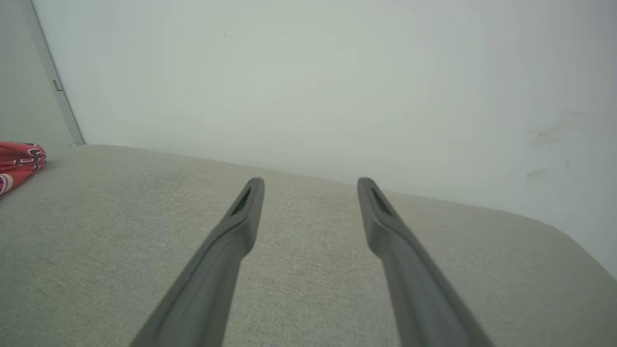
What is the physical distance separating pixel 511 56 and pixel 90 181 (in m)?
0.812

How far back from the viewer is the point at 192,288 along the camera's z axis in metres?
0.060

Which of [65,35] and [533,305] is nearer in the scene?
[533,305]

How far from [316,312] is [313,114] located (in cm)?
45.6

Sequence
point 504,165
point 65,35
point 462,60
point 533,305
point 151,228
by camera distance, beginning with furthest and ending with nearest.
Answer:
point 65,35 > point 504,165 > point 462,60 > point 151,228 > point 533,305

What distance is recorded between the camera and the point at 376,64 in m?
0.504

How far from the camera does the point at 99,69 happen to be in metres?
0.689

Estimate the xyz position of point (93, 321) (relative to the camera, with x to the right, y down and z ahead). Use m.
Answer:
(-0.191, 0.135, 0.198)

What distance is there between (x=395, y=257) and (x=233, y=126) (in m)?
0.648

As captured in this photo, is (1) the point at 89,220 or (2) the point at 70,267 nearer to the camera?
(2) the point at 70,267

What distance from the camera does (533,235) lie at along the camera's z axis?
0.352 m

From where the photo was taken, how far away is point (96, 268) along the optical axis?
0.244 metres

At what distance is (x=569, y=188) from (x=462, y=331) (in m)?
0.730

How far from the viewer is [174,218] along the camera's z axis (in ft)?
1.056

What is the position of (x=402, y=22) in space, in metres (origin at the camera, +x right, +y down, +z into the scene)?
(0.191, -0.296, 0.461)

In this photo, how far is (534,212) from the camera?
550 mm

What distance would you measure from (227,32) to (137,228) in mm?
474

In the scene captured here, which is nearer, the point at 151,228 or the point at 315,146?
the point at 151,228

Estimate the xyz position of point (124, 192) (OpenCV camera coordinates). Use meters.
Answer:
(-0.292, 0.034, 0.370)

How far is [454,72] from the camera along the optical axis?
47.5 cm

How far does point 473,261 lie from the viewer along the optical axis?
0.944 ft

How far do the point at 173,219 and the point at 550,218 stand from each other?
0.810m

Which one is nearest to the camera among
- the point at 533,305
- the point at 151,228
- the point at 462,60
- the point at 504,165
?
the point at 533,305
